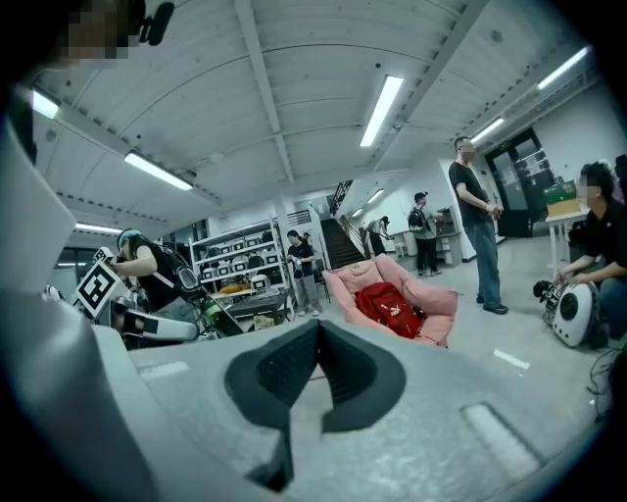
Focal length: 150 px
Prompt: What's the depth of the point at [395, 300] in this frame (feet)? A rough figure will do. Digits only.
Response: 3

Prompt: Any backpack in view?
Response: Yes.

Prompt: am i right that the point at [345, 118] is further from camera than the point at [239, 188]
Response: No.

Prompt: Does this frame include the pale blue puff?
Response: No.

